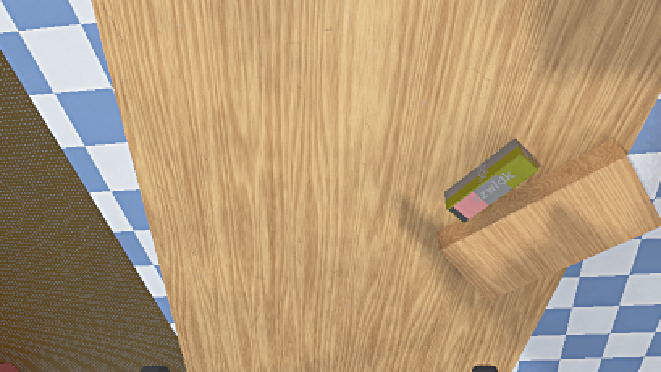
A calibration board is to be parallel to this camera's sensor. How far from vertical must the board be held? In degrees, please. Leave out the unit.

53

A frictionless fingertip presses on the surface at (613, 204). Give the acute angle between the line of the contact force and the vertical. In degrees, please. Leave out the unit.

0

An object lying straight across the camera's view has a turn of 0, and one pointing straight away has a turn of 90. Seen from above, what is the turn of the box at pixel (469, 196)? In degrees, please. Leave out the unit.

51

